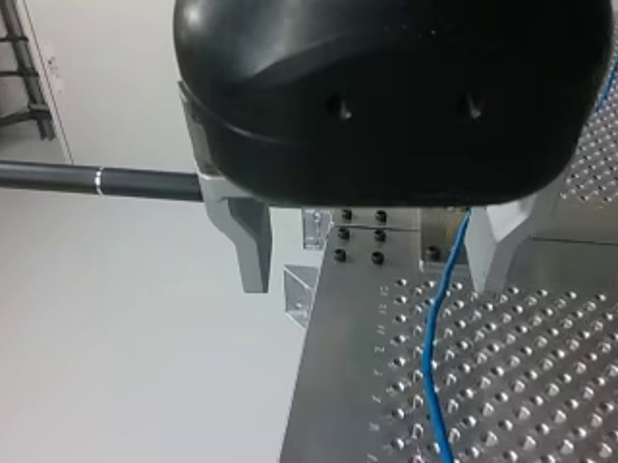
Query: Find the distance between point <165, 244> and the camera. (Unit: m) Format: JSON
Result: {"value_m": 1.66}
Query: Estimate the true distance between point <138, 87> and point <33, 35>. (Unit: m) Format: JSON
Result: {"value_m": 0.31}
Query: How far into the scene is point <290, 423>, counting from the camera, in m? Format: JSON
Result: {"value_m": 0.33}
